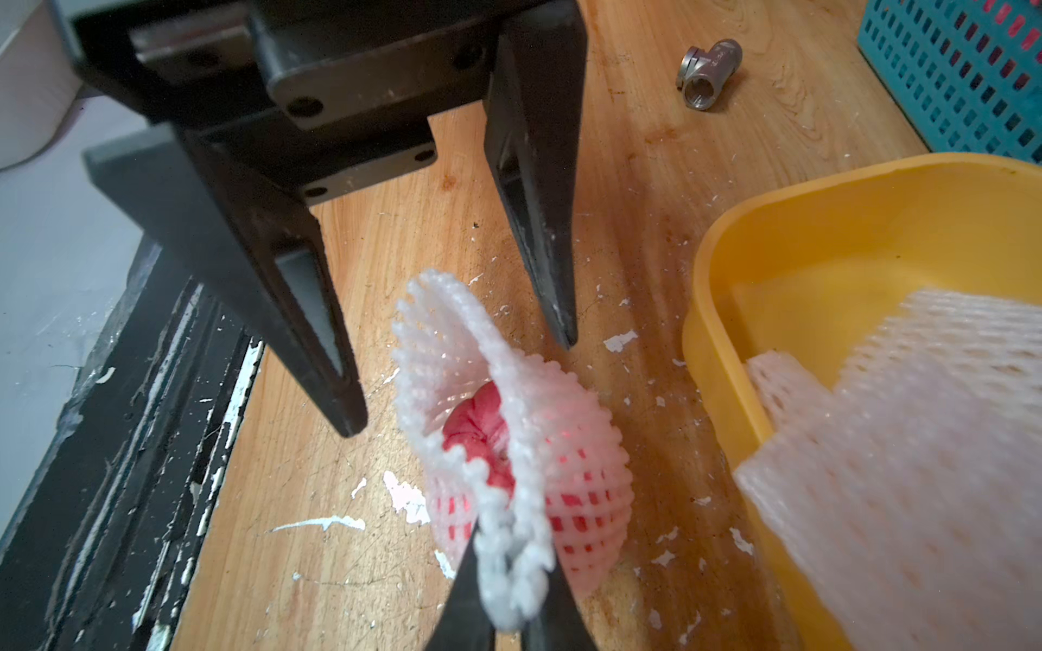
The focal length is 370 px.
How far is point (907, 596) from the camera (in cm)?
11.4
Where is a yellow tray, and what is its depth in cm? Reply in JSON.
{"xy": [812, 259], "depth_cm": 21.8}
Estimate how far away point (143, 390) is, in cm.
26.8
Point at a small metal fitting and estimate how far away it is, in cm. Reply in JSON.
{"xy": [707, 69], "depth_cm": 30.7}
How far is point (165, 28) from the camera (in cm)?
7.1
